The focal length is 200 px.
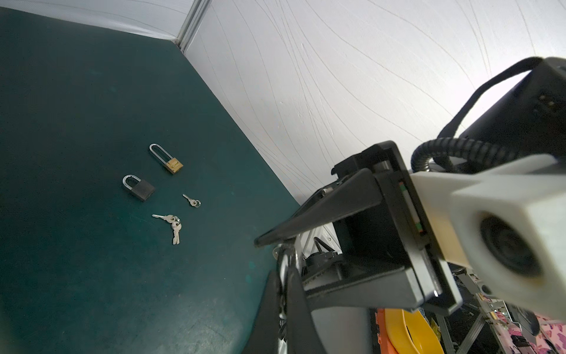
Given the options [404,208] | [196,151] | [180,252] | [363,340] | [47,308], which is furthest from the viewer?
[363,340]

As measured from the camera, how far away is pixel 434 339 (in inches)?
25.35

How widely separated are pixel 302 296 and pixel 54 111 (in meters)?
0.48

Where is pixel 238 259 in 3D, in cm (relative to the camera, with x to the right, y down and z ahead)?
(-8.9, 18.4, 43.8)

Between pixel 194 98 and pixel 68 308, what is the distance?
504 millimetres

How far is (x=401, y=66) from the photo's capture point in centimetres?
51.3

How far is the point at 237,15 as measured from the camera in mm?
622

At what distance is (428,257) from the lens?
117 mm

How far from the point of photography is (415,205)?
4.70 inches

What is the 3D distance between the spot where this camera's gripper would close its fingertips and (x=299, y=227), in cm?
3.3

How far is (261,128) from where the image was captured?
721 millimetres

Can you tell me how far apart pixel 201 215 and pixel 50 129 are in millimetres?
274

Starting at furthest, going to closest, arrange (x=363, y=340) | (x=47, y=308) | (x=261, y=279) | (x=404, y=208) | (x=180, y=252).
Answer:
1. (x=363, y=340)
2. (x=261, y=279)
3. (x=180, y=252)
4. (x=47, y=308)
5. (x=404, y=208)

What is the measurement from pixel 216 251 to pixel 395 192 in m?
0.38

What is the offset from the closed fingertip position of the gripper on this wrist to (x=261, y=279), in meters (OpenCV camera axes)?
(-0.039, 0.182, 0.358)

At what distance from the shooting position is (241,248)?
0.45 m

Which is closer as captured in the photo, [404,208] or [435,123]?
[404,208]

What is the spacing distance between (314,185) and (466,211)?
2.147 feet

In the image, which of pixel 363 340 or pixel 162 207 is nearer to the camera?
pixel 162 207

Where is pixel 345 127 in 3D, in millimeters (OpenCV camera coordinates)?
(205, -122, 614)

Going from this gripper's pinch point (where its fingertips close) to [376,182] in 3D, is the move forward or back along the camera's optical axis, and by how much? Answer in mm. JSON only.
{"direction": "forward", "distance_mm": 27}

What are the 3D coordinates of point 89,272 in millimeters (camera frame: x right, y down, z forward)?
(-257, 131, 269)

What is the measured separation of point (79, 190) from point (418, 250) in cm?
43.1

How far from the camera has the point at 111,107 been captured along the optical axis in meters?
0.41

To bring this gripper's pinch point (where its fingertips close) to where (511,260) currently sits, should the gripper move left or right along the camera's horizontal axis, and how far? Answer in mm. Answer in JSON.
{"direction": "right", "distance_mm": 74}

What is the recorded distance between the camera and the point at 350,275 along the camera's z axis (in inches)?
5.35

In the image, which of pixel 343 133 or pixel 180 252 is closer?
pixel 180 252
